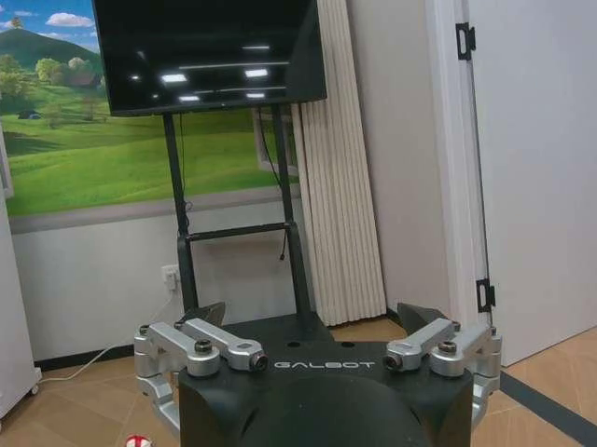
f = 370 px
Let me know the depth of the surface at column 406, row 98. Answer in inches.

59.7 in

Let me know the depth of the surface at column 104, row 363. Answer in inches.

71.3 in

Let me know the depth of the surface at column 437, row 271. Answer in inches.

58.5 in

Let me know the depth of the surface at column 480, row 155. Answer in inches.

51.8 in

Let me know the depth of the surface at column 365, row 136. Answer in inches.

75.7 in

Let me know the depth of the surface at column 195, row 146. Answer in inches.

73.5 in

